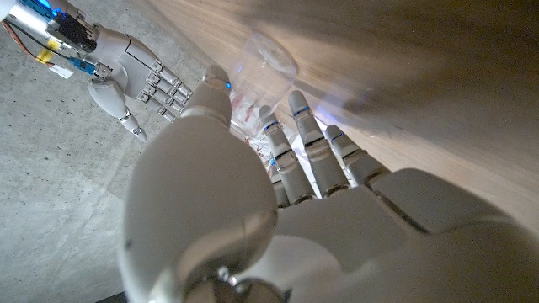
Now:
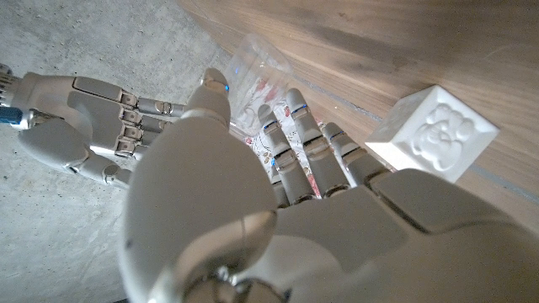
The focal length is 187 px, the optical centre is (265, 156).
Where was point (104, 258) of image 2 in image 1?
[75, 262]
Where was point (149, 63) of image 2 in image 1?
hidden
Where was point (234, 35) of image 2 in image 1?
[195, 49]
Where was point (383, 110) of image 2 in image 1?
hidden
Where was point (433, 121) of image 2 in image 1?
hidden
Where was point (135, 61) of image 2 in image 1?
hidden
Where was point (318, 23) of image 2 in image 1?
hidden
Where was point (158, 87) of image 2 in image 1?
hidden
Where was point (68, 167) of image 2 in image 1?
moved
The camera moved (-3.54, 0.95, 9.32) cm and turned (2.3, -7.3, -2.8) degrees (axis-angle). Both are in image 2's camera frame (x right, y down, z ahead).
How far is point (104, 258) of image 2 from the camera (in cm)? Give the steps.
Match in image 1: (75, 262)
Lens distortion: small, but non-square pixels can throw off triangulation
Estimated depth ≈ 97.8 cm
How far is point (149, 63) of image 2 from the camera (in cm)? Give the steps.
Match in image 1: hidden, so can't triangulate
Estimated depth ≈ 64.0 cm
